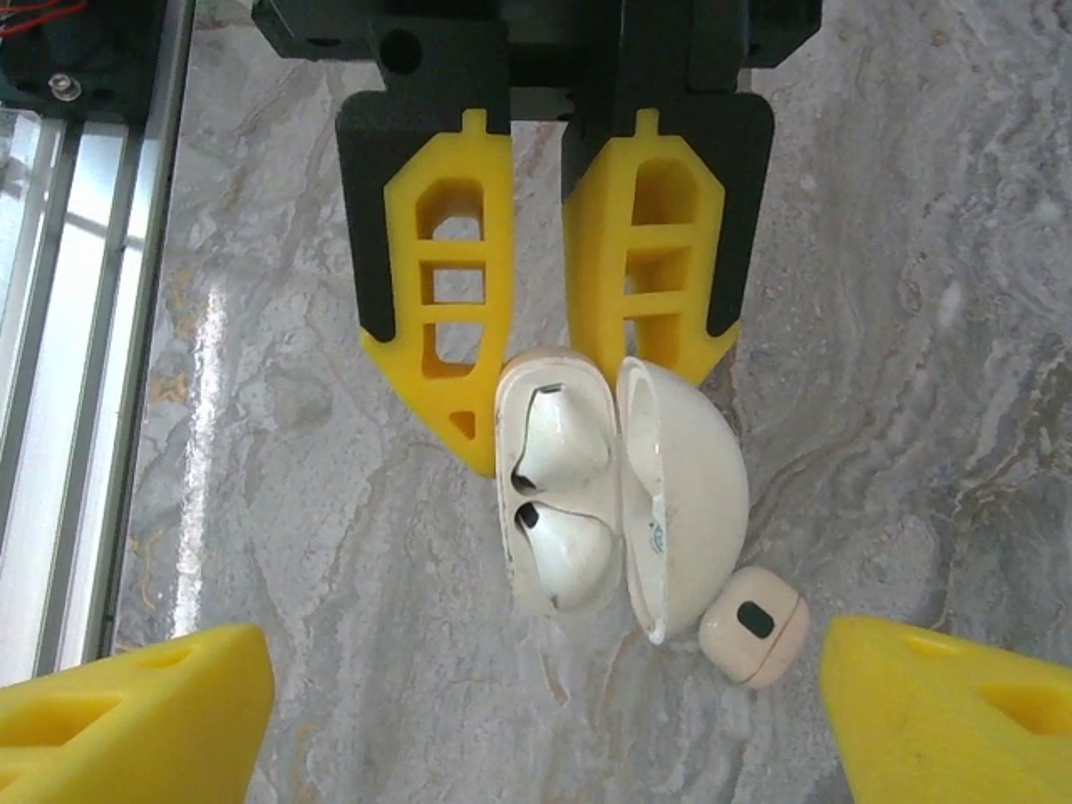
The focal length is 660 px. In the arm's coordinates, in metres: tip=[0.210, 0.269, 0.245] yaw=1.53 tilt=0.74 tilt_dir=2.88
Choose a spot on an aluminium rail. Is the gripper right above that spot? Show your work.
Aluminium rail: at (66, 335)
Where the gripper would land: (447, 601)
Offset right in the picture ≈ -0.189 m
Offset up in the picture ≈ 0.124 m
Picture right, in the arm's axes = (cos(yaw), sin(yaw)) = (cos(1.53), sin(1.53)) = (0.041, 0.999)
Picture up, in the arm's axes = (-sin(yaw), cos(yaw)) = (-0.999, 0.041)
Move = offset right · picture right + offset up · picture up = -0.189 · (0.041, 0.999) + 0.124 · (-0.999, 0.041) = (-0.132, -0.184) m
Goal = tip + move = (0.210, 0.269) + (-0.132, -0.184) = (0.078, 0.085) m
Distance to move = √((-0.132)² + (-0.184)²) = 0.226 m
Lined up (within 0.02 m)? 0.226 ≥ 0.02, so no
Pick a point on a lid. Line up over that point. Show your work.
Lid: at (684, 491)
Where the gripper would land: (447, 601)
Offset right in the picture ≈ 0.019 m
Offset up in the picture ≈ 0.022 m
Picture right, in the arm's axes = (cos(yaw), sin(yaw)) = (cos(1.53), sin(1.53)) = (0.041, 0.999)
Picture up, in the arm's axes = (-sin(yaw), cos(yaw)) = (-0.999, 0.041)
Move = offset right · picture right + offset up · picture up = 0.019 · (0.041, 0.999) + 0.022 · (-0.999, 0.041) = (-0.021, 0.020) m
Goal = tip + move = (0.210, 0.269) + (-0.021, 0.020) = (0.189, 0.289) m
Distance to move = √((-0.021)² + 0.020²) = 0.029 m
Already lined up (within 0.02 m)? 0.029 ≥ 0.02, so no
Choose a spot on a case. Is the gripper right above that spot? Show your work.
Case: at (523, 503)
Where the gripper would land: (447, 601)
Offset right in the picture ≈ -0.001 m
Offset up in the picture ≈ 0.023 m
Picture right, in the arm's axes = (cos(yaw), sin(yaw)) = (cos(1.53), sin(1.53)) = (0.041, 0.999)
Picture up, in the arm's axes = (-sin(yaw), cos(yaw)) = (-0.999, 0.041)
Move = offset right · picture right + offset up · picture up = -0.001 · (0.041, 0.999) + 0.023 · (-0.999, 0.041) = (-0.023, 0.000) m
Goal = tip + move = (0.210, 0.269) + (-0.023, 0.000) = (0.187, 0.269) m
Distance to move = √((-0.023)² + 0.000²) = 0.023 m
Lined up (within 0.02 m)? 0.023 ≥ 0.02, so no
